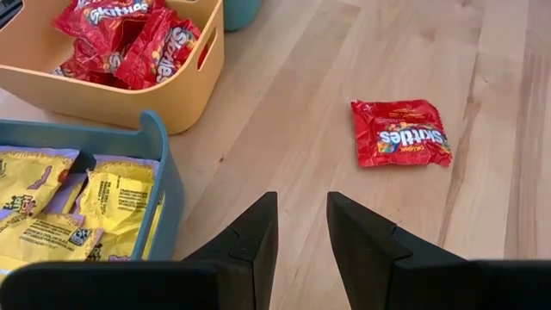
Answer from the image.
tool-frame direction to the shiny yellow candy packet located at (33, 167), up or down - down
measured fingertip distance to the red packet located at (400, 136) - 16.4 centimeters
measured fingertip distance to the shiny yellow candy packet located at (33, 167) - 23.1 centimeters
